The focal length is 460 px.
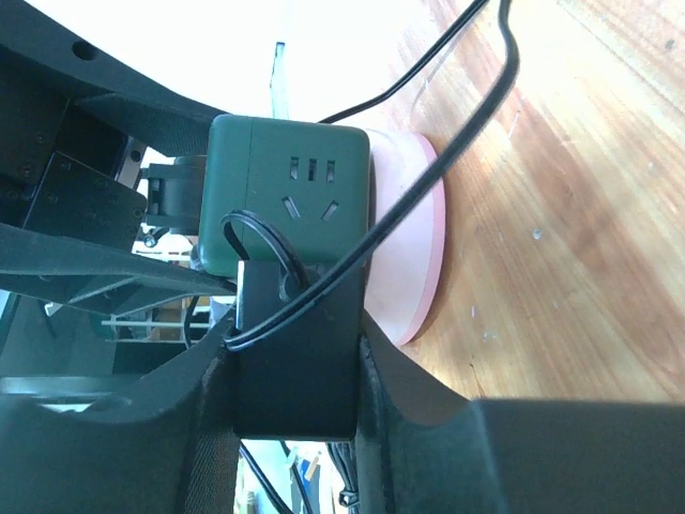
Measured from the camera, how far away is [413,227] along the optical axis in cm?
18.3

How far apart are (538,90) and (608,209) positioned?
0.05 metres

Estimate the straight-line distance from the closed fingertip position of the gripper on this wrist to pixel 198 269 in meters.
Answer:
0.05

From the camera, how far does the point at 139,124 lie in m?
0.20

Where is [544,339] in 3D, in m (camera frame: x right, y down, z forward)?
(0.056, 0.023, 0.130)

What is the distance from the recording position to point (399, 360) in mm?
98

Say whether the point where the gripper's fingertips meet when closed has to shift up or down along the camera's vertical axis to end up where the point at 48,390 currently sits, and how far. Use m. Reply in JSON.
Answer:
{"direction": "down", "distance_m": 1.124}

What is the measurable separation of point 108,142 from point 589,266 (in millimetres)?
211

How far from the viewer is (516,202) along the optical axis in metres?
0.14

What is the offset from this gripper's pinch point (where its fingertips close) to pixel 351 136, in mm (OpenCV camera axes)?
(16, -60, 8)

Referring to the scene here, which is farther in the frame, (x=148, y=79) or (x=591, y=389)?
(x=148, y=79)

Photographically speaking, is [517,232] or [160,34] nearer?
[517,232]

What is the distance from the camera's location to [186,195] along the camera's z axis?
1.570 ft

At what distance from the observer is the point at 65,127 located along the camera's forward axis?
0.644 feet

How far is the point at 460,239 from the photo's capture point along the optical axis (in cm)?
17.5

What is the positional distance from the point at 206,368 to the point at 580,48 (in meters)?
0.12

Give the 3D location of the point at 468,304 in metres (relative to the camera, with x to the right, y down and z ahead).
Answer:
(0.045, 0.017, 0.167)

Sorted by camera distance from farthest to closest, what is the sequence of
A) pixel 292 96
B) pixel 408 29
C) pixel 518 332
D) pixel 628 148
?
pixel 292 96 → pixel 408 29 → pixel 518 332 → pixel 628 148

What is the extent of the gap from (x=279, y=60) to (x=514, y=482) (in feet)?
2.44

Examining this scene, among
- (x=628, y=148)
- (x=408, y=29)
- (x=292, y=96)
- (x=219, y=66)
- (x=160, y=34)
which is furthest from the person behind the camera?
(x=219, y=66)

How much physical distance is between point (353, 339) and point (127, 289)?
0.429ft

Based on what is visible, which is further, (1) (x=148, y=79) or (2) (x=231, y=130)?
(1) (x=148, y=79)

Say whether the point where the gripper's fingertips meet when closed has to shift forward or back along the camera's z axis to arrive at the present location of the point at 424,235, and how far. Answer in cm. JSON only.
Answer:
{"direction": "forward", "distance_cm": 3.3}

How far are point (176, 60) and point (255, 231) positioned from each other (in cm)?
69.8

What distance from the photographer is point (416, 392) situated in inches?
2.99

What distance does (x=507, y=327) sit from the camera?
14.5cm

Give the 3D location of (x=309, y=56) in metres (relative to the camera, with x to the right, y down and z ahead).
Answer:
(-0.034, -0.205, 0.467)
